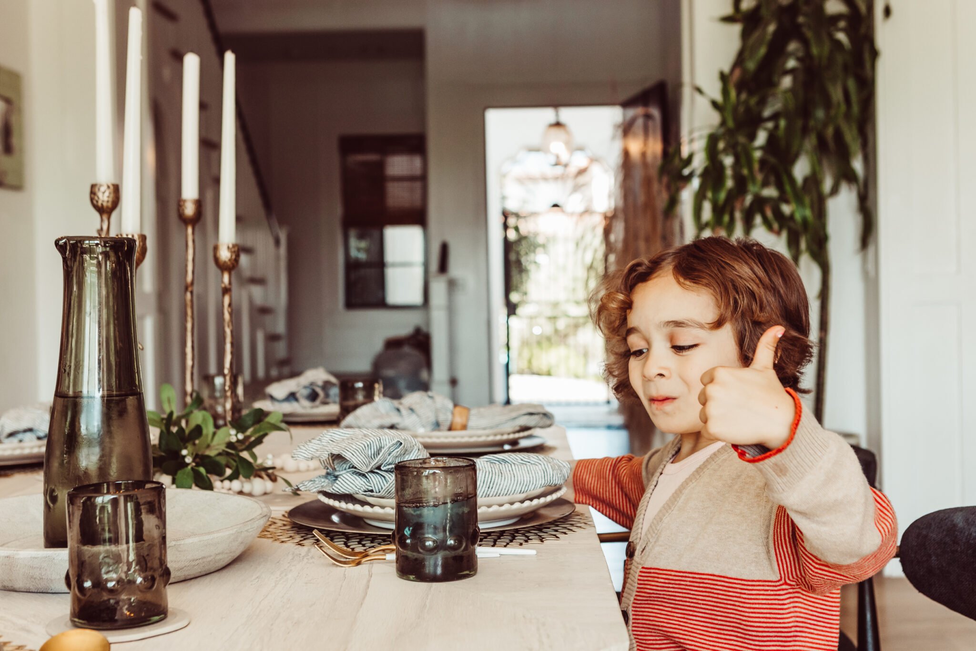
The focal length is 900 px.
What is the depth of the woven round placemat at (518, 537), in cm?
83.6
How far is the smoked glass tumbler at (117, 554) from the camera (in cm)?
57.3
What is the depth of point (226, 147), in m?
1.328
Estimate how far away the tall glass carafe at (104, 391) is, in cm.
72.9
